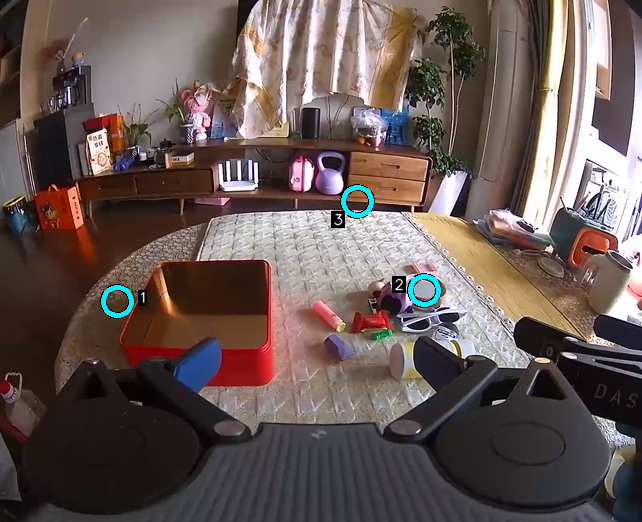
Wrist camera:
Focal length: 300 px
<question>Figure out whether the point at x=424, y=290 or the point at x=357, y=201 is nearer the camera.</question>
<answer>point at x=424, y=290</answer>
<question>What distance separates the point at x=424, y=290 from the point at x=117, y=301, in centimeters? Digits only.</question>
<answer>52.5</answer>
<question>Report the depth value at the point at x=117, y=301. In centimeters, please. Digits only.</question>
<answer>43.3</answer>
